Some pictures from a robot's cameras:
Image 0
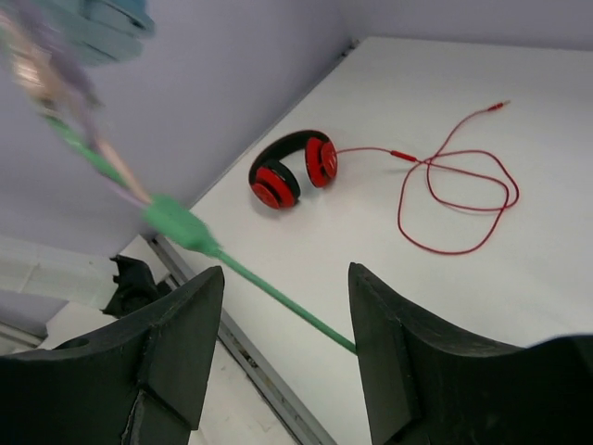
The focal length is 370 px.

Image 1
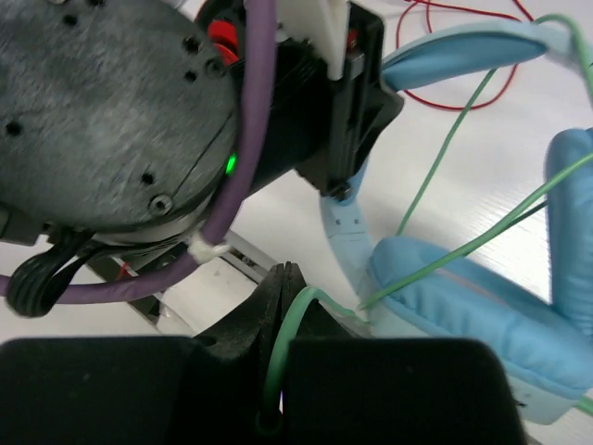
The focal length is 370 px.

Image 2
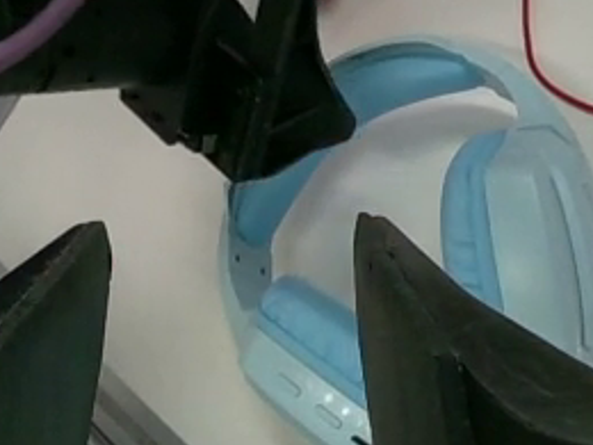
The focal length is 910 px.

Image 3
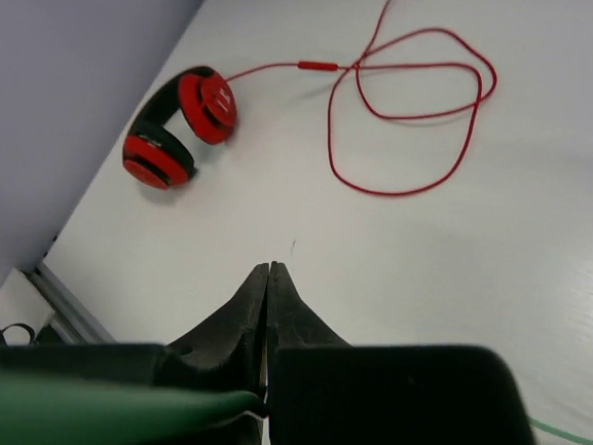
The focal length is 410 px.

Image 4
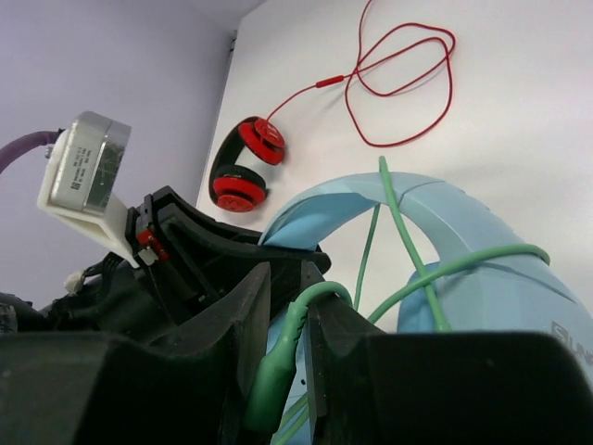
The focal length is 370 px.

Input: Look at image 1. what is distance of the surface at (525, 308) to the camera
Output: Roughly 0.185 meters.
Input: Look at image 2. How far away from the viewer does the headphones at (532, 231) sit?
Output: About 0.348 meters from the camera.
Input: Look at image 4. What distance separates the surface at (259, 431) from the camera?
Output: 0.089 meters, roughly.
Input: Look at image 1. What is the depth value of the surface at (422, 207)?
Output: Roughly 0.404 meters from the viewpoint.
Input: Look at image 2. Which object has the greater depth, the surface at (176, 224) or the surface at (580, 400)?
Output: The surface at (176, 224).
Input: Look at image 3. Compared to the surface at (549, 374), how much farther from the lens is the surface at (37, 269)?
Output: Estimated 0.405 meters.
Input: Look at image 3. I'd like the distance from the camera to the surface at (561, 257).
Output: I'd estimate 0.272 meters.
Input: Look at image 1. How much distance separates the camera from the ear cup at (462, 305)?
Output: That's 0.189 meters.
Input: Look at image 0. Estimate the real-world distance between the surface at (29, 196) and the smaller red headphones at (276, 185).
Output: Roughly 0.467 meters in a straight line.
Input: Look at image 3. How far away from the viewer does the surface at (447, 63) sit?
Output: It's roughly 0.384 meters from the lens.
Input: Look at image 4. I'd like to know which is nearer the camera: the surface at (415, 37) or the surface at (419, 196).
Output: The surface at (419, 196) is nearer the lens.
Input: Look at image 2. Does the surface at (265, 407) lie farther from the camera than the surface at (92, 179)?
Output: nope
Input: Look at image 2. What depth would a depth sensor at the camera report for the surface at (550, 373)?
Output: Around 0.086 meters.
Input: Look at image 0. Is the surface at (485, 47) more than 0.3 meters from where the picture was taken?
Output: yep
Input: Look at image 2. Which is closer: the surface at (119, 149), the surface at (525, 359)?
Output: That would be the surface at (525, 359).
